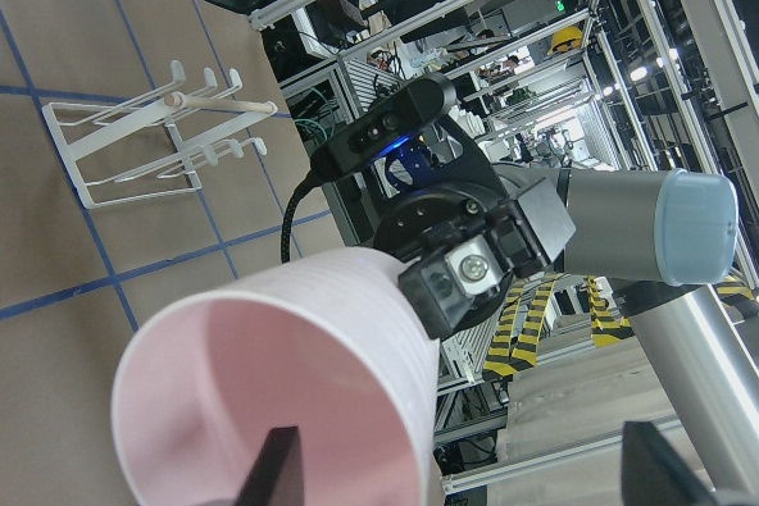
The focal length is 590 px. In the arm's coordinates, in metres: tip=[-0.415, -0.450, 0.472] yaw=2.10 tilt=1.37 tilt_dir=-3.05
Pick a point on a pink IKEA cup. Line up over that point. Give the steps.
Pink IKEA cup: pixel (314, 345)
Spot straight below the gripper: (432, 450)
Offset right in the picture ≈ -0.008 m
Offset up in the picture ≈ 0.052 m
Picture right, in the arm's axes = (cos(yaw), sin(yaw)) = (cos(2.10), sin(2.10)) = (-0.505, 0.863)
Picture up, in the arm's axes = (-sin(yaw), cos(yaw)) = (-0.863, -0.505)
Move = offset right × picture right + offset up × picture up = -0.008 × (-0.505, 0.863) + 0.052 × (-0.863, -0.505) = (-0.041, -0.033) m
New position = tip + move = (-0.415, -0.450) + (-0.041, -0.033) = (-0.456, -0.483) m
Distance to move = √((-0.041)² + (-0.033)²) = 0.053 m
Lined up to begin with (within 0.02 m)? 0.053 ≥ 0.02, so no
